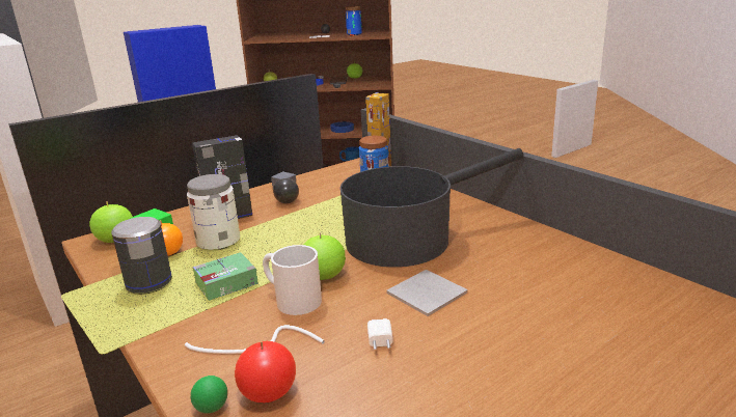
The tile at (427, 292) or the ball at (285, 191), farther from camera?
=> the ball
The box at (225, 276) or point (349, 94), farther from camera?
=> point (349, 94)
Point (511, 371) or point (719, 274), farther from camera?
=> point (719, 274)
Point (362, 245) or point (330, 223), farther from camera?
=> point (330, 223)
